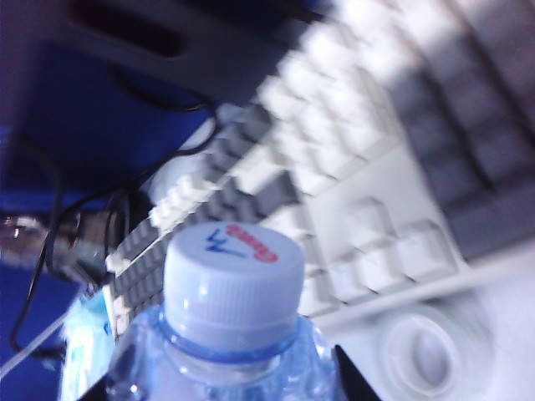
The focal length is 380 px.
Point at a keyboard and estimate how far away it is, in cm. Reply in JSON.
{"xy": [383, 150], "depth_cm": 16.2}
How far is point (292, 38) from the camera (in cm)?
26.9
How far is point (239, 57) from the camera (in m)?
0.264
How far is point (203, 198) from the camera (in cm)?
26.6
